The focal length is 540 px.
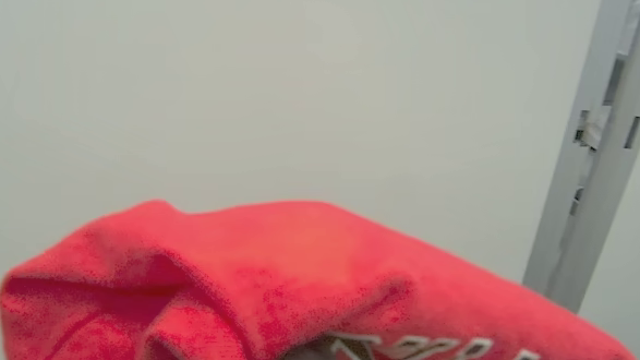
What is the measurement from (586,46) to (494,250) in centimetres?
23.4

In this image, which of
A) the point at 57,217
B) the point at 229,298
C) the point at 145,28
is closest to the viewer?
the point at 229,298

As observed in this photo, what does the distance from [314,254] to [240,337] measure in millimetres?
21

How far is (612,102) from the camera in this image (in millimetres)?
614

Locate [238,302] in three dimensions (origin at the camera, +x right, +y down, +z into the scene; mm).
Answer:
(-12, 18, 76)

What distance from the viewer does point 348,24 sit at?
570 millimetres

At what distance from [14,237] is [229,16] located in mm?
386

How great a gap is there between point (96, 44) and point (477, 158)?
17.03 inches

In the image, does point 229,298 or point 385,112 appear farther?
point 385,112

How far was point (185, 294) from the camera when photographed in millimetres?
80

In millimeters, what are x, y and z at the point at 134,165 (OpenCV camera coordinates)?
(-216, -18, 607)

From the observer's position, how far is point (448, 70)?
0.59m

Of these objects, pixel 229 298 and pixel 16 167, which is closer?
pixel 229 298

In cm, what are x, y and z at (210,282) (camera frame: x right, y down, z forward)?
(-1.6, 1.5, 7.7)

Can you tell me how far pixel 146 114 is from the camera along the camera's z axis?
58.9 cm

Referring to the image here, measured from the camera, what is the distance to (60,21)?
551 mm

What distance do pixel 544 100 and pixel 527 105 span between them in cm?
1.8

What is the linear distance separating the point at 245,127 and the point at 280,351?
21.00 inches

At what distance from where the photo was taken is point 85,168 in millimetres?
606

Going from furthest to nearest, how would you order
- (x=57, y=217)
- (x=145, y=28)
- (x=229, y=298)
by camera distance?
(x=57, y=217)
(x=145, y=28)
(x=229, y=298)

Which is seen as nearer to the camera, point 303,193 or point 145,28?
point 145,28

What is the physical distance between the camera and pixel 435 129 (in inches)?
24.02

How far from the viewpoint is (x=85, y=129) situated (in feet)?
1.94
